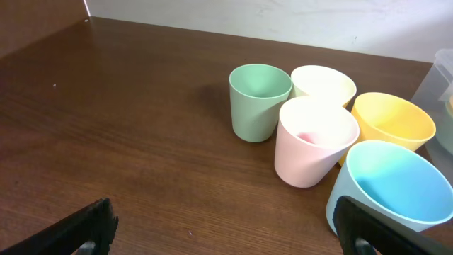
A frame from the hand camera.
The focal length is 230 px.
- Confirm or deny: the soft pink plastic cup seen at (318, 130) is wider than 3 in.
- yes
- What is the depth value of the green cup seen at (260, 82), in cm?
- 31.1 cm
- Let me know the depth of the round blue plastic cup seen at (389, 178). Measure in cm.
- 22.0 cm
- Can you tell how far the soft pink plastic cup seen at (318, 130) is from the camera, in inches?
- 10.6 in
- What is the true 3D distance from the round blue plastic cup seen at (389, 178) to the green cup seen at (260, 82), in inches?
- 7.2 in
